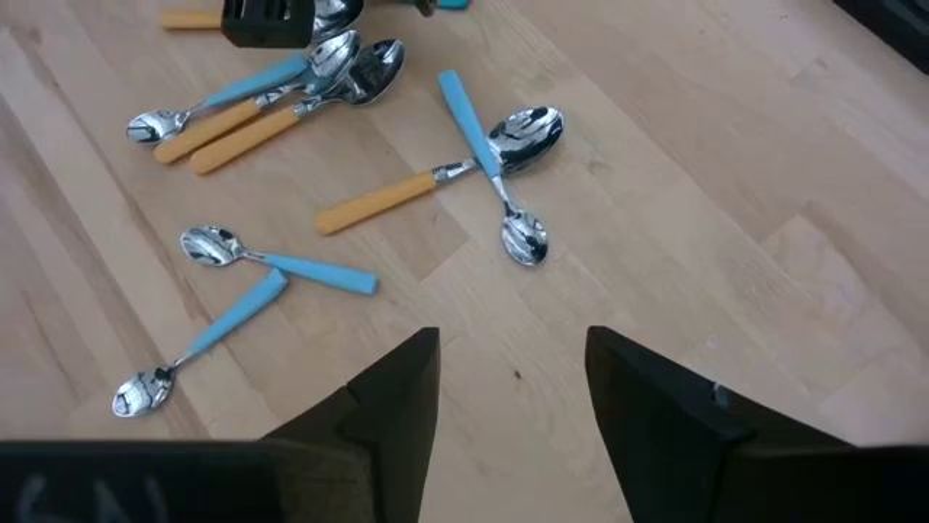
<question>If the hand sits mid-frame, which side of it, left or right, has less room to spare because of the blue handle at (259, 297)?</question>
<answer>Left.</answer>
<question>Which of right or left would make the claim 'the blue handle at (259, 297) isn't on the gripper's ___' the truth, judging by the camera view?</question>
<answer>Right.</answer>
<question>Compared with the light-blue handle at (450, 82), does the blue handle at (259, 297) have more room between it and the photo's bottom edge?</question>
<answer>No.</answer>
